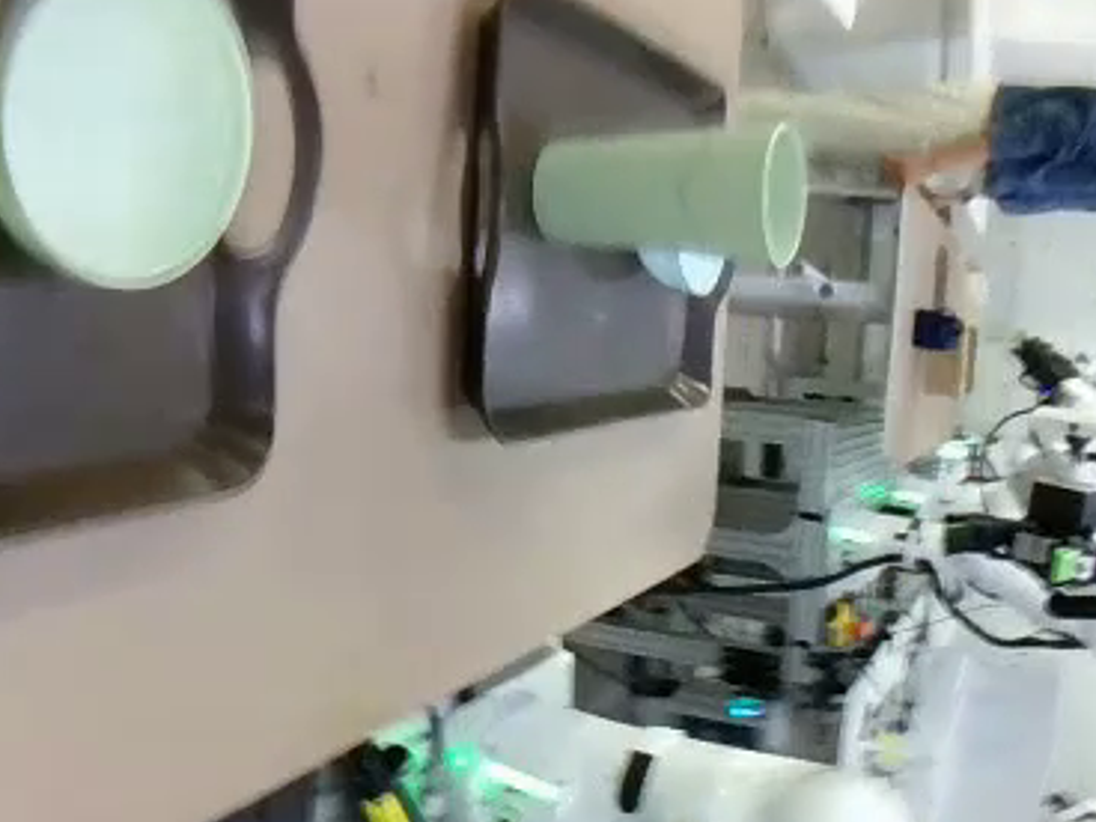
Before I go further, how long is the pale green cup located at 674,192? Answer: 17.7 centimeters.
Along the viewing direction, how far away is the pale green cup located at 674,192? Answer: 60.9 centimeters.
